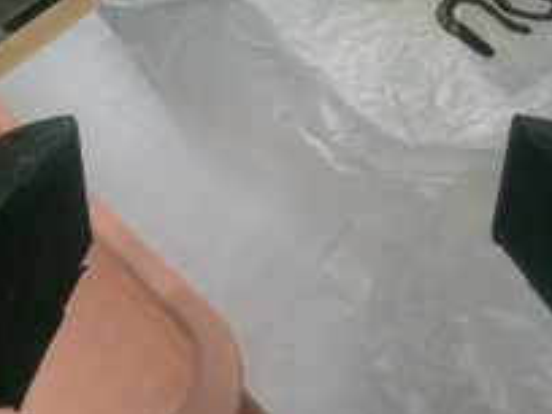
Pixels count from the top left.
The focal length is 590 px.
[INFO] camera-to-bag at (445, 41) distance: 25.8 cm
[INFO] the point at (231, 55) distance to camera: 29.2 cm
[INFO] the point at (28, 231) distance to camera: 8.6 cm
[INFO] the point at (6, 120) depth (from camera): 16.8 cm
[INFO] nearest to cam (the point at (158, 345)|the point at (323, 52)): The point at (158, 345)
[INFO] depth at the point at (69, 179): 10.1 cm
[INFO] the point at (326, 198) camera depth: 22.4 cm
